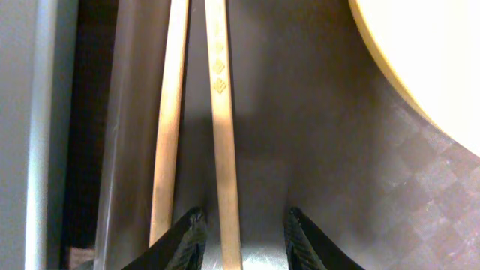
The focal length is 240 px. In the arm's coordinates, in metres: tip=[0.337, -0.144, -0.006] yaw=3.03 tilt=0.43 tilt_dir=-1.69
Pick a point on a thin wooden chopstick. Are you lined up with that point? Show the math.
Thin wooden chopstick: at (169, 117)
Spot straight below the gripper: (239, 221)
Offset right in the picture ≈ -0.027 m
Offset up in the picture ≈ 0.040 m
Picture right, in the arm's axes = (cos(yaw), sin(yaw)) = (cos(3.03), sin(3.03)) = (-0.994, 0.111)
Picture up, in the arm's axes = (-sin(yaw), cos(yaw)) = (-0.111, -0.994)
Move = offset right × picture right + offset up × picture up = -0.027 × (-0.994, 0.111) + 0.040 × (-0.111, -0.994) = (0.022, -0.043) m
Target = tip + move = (0.337, -0.144) + (0.022, -0.043) = (0.359, -0.187) m
Length of the move = √(0.022² + (-0.043)²) = 0.048 m
Lined up (within 0.02 m)? 0.048 ≥ 0.02, so no
